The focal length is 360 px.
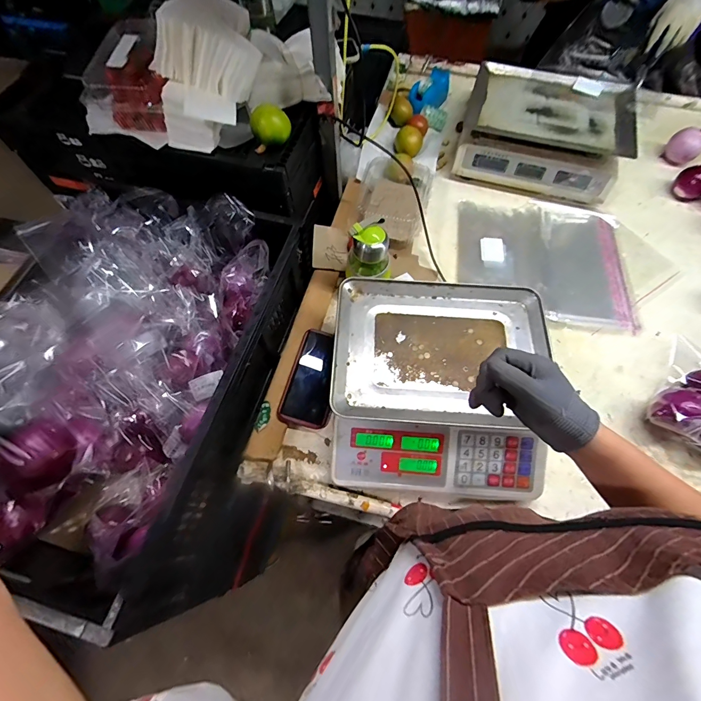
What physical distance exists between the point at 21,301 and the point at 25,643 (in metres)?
0.48

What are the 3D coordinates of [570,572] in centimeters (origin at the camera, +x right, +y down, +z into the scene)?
(12.5, 12.6, 20.7)

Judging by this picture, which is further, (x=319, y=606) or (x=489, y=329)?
(x=319, y=606)

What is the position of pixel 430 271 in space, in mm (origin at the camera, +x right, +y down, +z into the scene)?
(166, -164, 755)

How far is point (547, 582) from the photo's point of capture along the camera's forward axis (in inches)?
7.99

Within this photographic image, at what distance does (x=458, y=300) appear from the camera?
1.948 ft

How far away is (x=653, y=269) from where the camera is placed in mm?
748

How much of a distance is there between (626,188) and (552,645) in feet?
3.15

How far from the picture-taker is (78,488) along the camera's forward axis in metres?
0.58

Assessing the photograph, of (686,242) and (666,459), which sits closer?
(666,459)

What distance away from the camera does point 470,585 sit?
20.4 centimetres

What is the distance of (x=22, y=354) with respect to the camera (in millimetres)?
537

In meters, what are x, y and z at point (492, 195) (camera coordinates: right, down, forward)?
(0.329, -0.359, 0.844)

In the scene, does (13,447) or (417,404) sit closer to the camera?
(13,447)

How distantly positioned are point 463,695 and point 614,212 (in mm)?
950

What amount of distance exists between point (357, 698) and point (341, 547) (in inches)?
46.28

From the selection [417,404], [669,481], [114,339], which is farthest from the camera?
[114,339]

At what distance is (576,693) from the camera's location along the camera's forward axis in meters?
0.15

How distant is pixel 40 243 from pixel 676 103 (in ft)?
4.62

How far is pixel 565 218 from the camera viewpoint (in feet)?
2.68

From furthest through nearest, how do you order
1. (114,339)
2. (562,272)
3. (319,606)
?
(319,606), (562,272), (114,339)

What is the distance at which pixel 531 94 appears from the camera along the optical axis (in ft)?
2.75

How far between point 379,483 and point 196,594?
13.43 inches
